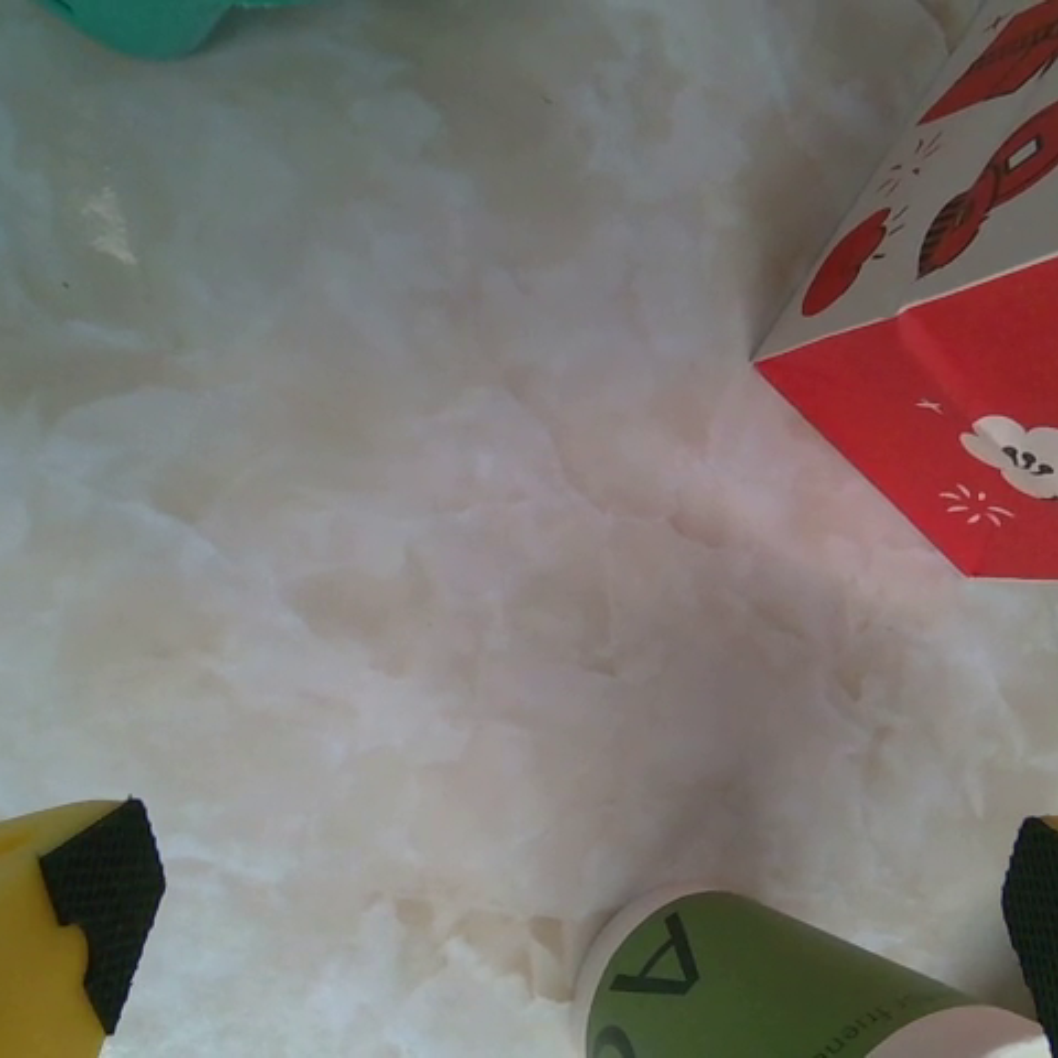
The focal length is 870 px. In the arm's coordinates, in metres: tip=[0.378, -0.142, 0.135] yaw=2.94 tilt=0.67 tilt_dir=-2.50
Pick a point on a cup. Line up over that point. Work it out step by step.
Cup: at (695, 975)
Going straight down, the gripper lands at: (337, 695)
Error right in the picture ~ 0.069 m
Error up in the picture ~ -0.061 m
Picture right, in the arm's axes = (cos(yaw), sin(yaw)) = (cos(2.94), sin(2.94)) = (-0.980, 0.200)
Picture up, in the arm's axes = (-sin(yaw), cos(yaw)) = (-0.200, -0.980)
Move = error right * picture right + error up * picture up = 0.069 * (-0.980, 0.200) + (-0.061) * (-0.200, -0.980) = (-0.055, 0.074) m
Target = tip + move = (0.378, -0.142) + (-0.055, 0.074) = (0.323, -0.068) m
Distance to move = sqrt((-0.055)**2 + 0.074**2) = 0.092 m
Lined up before moving (within 0.02 m)? 0.092 >= 0.02, so no
